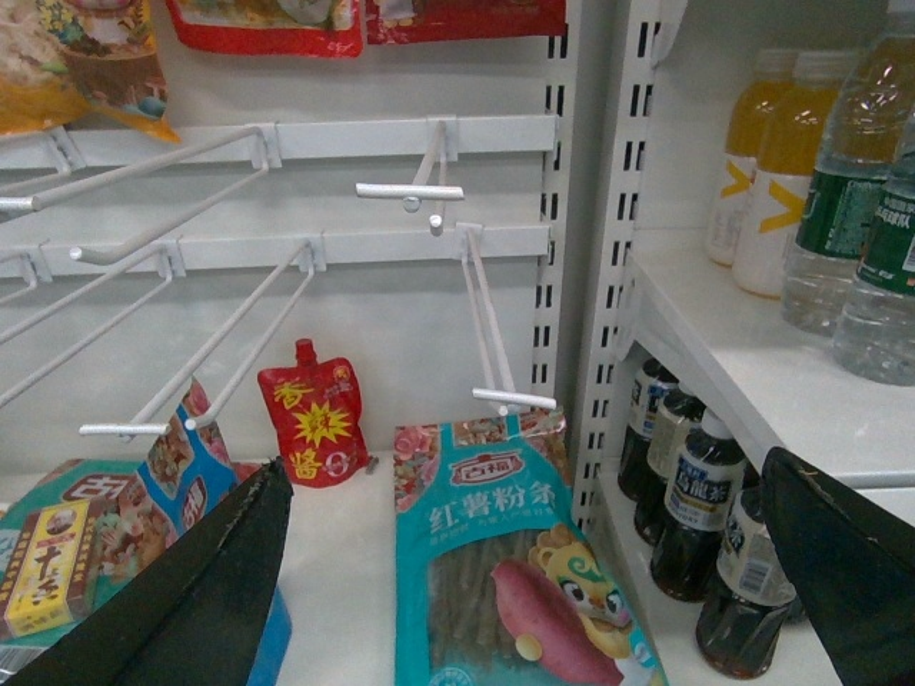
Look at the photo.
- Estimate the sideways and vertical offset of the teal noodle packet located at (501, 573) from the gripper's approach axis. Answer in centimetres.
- right: 1.9 centimetres, down: 32.5 centimetres
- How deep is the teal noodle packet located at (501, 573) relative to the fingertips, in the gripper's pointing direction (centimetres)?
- roughly 24.1 centimetres
